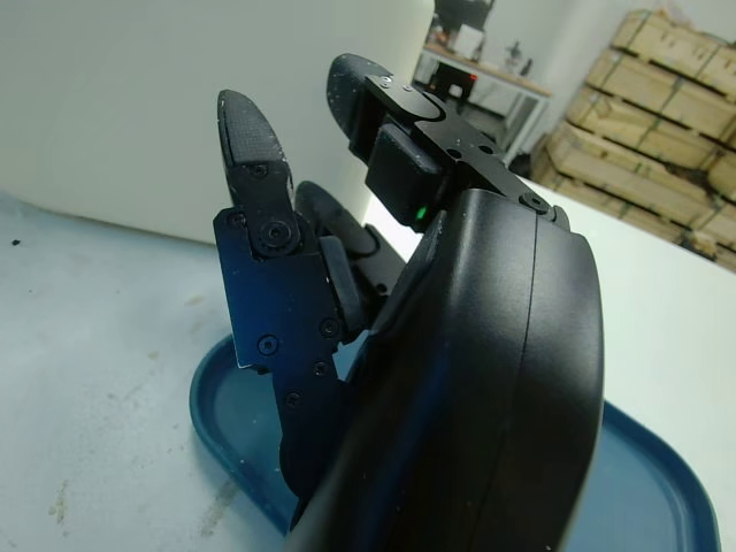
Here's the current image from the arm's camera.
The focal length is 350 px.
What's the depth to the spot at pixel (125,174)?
18.7 centimeters.
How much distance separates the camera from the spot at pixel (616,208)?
253.4 centimeters.
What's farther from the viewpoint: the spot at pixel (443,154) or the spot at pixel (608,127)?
The spot at pixel (608,127).
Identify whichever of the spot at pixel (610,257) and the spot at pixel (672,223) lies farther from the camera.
The spot at pixel (672,223).
